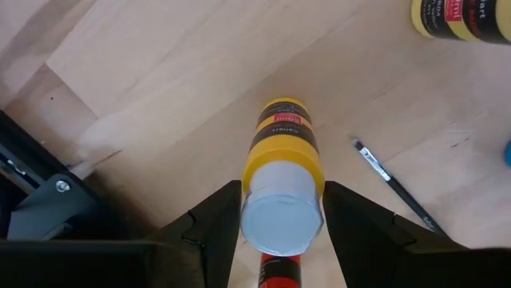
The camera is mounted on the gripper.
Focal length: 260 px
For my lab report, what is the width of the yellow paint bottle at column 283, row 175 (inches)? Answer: 1.3 inches.
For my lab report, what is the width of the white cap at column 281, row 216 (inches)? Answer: 1.0 inches.
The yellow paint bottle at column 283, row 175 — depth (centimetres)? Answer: 9.2 centimetres.
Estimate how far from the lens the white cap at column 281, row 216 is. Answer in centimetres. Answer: 8.6 centimetres.
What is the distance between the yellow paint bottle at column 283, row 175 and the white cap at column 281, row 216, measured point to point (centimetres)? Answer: 1.4 centimetres.
